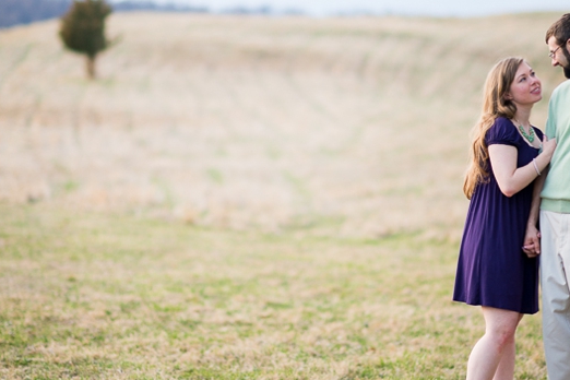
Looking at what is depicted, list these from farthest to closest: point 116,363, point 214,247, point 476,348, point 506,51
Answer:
point 506,51 > point 214,247 > point 116,363 > point 476,348

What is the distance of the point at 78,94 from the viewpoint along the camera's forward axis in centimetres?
3136

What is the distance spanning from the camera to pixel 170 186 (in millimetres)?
16662

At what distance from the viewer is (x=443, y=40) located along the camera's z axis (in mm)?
45950

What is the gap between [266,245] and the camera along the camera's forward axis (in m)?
11.4

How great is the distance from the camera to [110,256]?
9.95 metres

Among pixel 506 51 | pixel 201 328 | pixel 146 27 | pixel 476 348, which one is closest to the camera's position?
pixel 476 348

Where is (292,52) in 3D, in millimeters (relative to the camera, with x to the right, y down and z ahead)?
(476, -9222, 42538)

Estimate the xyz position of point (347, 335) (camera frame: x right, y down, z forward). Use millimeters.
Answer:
(649, 1499, 6715)

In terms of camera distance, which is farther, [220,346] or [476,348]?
[220,346]

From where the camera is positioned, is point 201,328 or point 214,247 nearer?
point 201,328

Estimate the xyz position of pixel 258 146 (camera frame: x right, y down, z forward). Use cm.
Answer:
(-95, -155, 2268)

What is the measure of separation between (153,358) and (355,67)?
35237 millimetres

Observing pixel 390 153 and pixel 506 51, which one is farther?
pixel 506 51

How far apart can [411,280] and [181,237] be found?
4493 millimetres

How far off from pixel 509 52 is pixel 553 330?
39681 millimetres

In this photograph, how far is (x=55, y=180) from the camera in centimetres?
1672

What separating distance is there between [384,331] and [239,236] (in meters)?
5.58

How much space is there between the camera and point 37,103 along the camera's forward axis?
29.1 metres

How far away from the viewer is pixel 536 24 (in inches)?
2032

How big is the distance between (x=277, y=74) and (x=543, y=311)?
34.9 meters

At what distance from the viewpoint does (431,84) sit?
35.6m

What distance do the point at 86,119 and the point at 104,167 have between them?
871cm
